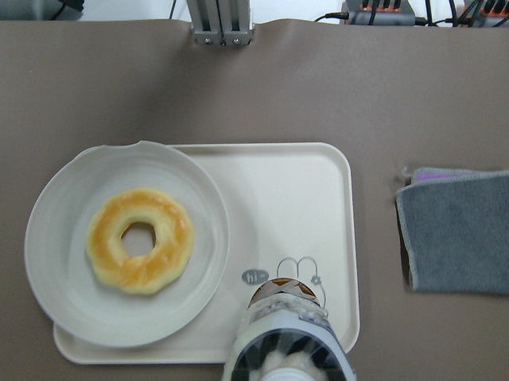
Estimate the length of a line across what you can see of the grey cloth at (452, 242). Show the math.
True size ≈ 12.7 cm
Edge pixels: (452, 171), (452, 291)
Size in the image = 291 - 171 = 120 px
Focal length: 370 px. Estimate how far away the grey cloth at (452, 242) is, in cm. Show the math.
Distance = focal length * true size / size in the image = 370 * 12.7 / 120 = 39.2 cm
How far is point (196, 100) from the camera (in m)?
0.425
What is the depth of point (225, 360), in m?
0.368
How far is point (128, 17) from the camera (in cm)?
57.2
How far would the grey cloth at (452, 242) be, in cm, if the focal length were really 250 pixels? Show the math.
Distance = focal length * true size / size in the image = 250 * 12.7 / 120 = 26.5 cm
